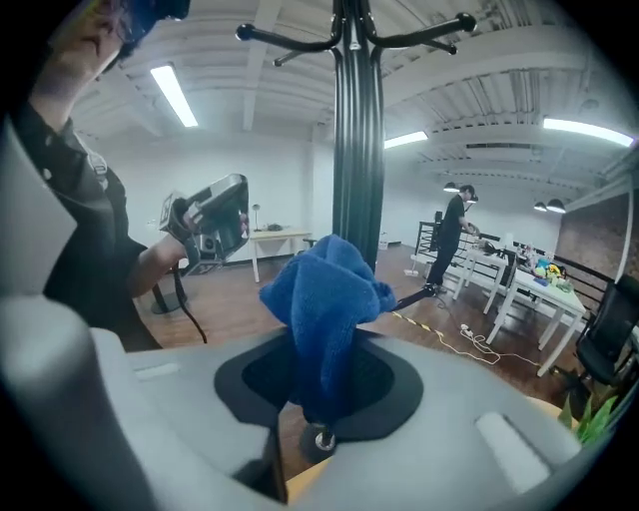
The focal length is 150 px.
Q: Is the cloth @ (x=325, y=288) nearer the camera than the spot at pixel (x=297, y=135) is? (Y/N)
A: Y.
Q: Estimate how far from the lens the spot at pixel (x=297, y=133) is.
A: Roughly 2.68 meters.
Q: Out of the spot at pixel (x=324, y=194) and the spot at pixel (x=385, y=319), which one is the farther away?
A: The spot at pixel (x=324, y=194).
Q: what is distance between the spot at pixel (x=297, y=135) and the cloth @ (x=325, y=288)
A: Roughly 3.67 meters.
Q: What depth would a depth sensor at the camera report for the spot at pixel (x=431, y=335)?
A: Roughly 1.28 meters.
Q: Which of the spot at pixel (x=264, y=310) and the spot at pixel (x=320, y=172) is at the greater distance from the camera?
A: The spot at pixel (x=320, y=172).
